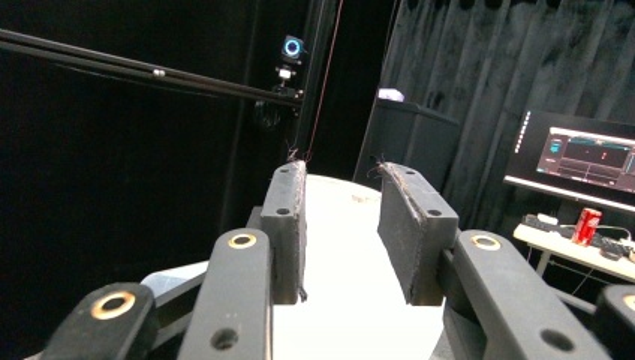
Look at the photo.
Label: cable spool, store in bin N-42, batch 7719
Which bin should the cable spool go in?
Bin N-42
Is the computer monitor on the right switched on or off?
Switched on
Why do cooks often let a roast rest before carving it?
Resting helps the meat hold on to more of its juices when it is cut.
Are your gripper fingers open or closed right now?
My gripper is open, with a clear gap between the two fingers.
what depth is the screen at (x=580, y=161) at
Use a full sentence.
The estimated depth of the screen at (x=580, y=161) from the camera is 1.42 metres.
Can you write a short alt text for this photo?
A dark robot gripper points toward a white surface in a room hung with black curtains, with a desk and a red can off to the right.
